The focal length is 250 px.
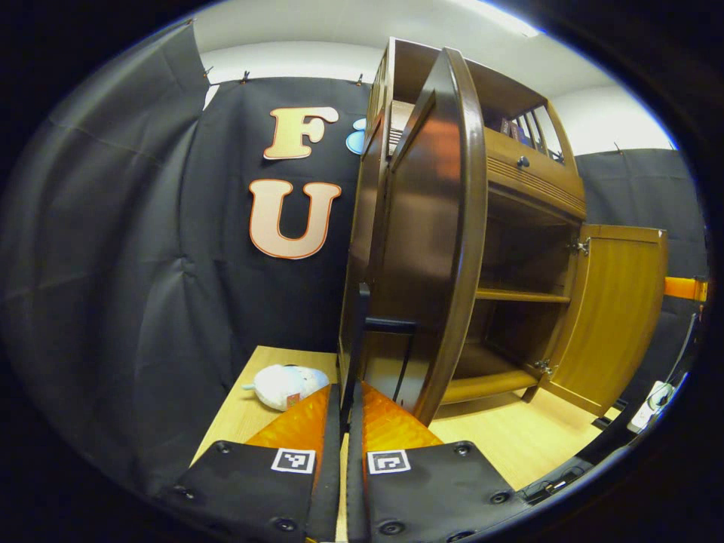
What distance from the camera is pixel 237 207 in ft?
2.510

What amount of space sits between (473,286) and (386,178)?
284 mm

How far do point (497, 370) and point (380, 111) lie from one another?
828 mm

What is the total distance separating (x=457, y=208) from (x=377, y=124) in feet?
1.300

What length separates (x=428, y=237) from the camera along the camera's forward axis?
18.3cm

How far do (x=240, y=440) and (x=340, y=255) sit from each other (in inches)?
26.88

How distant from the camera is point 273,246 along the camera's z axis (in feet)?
2.555

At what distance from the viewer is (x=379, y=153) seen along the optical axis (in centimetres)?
35.7

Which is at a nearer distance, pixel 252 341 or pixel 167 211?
pixel 167 211

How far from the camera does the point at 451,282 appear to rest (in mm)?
137

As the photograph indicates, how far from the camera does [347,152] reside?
31.30 inches

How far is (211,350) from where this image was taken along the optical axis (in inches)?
30.47

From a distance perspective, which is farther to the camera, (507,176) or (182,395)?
(182,395)

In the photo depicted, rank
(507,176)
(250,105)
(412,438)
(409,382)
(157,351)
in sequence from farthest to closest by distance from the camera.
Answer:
(250,105) > (157,351) > (507,176) > (409,382) > (412,438)

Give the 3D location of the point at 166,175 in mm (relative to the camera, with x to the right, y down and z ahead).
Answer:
(-653, -378, 552)

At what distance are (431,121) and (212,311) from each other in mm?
933

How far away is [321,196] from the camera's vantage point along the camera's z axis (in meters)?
0.773

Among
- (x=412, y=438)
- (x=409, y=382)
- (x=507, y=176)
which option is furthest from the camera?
(x=507, y=176)

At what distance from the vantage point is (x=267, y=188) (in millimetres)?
755

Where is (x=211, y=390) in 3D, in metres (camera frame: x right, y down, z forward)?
(-0.610, 0.555, 0.735)

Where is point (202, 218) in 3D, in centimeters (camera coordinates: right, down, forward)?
(-57.3, -22.3, 71.7)

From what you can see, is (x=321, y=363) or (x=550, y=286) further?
(x=321, y=363)

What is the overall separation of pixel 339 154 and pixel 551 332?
0.961 m
